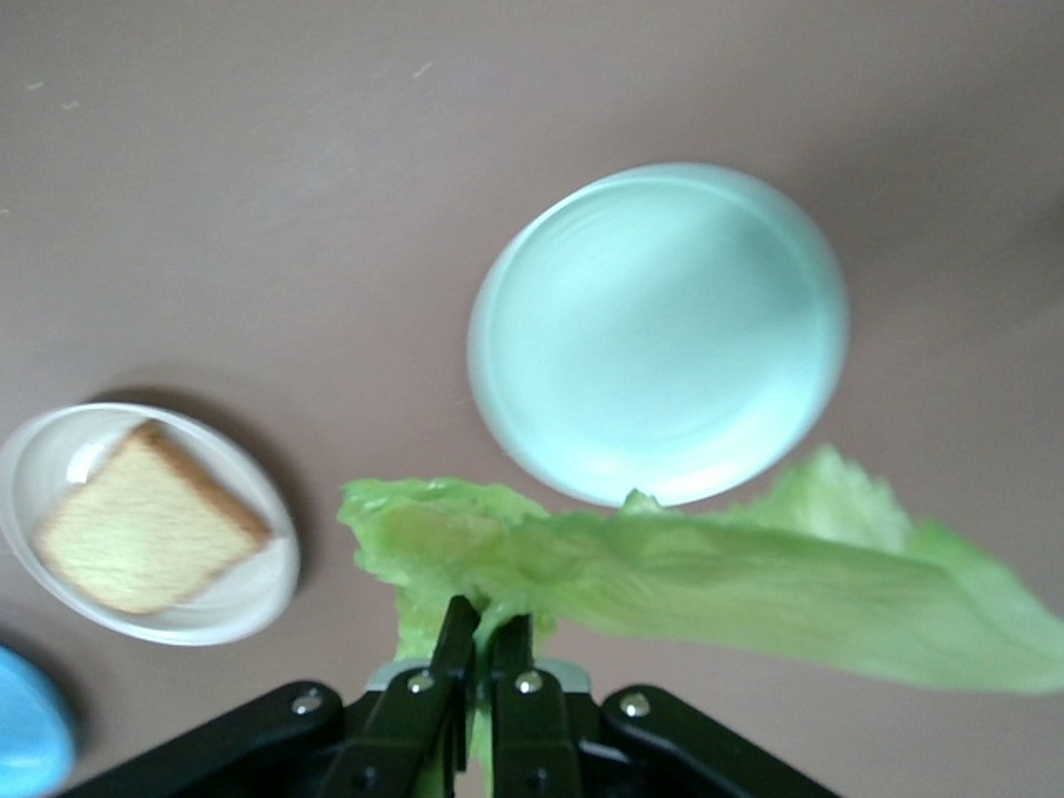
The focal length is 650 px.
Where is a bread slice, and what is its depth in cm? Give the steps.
Position in the image: (150, 531)
Opposite edges: (90, 479), (200, 589)
Size in the image = √((200 − 90)² + (589 − 479)²) = 156 px
Actual size ≈ 10.4 cm
Depth = focal length × actual size / size in the image = 650 × 10.4 / 156 = 43.3 cm
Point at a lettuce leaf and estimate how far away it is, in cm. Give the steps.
Position in the image: (818, 572)
Opposite edges: (358, 537), (1015, 576)
Size in the image = √((1015 − 358)² + (576 − 537)²) = 658 px
Actual size ≈ 14.8 cm
Depth = focal length × actual size / size in the image = 650 × 14.8 / 658 = 14.6 cm
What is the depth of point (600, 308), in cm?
36.8
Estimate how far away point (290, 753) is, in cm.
10.1
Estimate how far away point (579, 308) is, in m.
0.37
